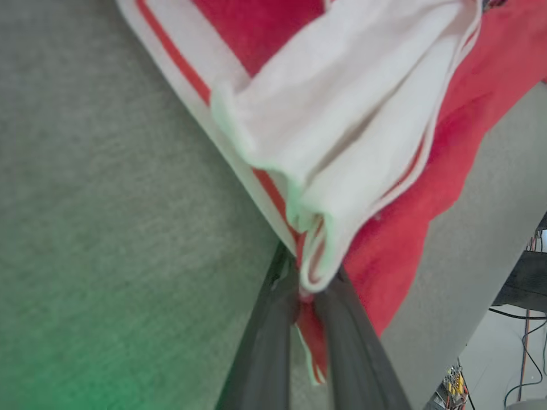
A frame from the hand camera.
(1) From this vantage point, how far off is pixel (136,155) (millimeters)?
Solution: 103 mm
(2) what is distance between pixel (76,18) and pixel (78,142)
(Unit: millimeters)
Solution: 42 mm
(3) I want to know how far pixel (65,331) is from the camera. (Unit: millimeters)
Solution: 94 mm
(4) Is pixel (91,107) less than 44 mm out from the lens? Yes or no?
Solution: no
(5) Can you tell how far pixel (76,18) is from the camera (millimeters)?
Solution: 96 mm
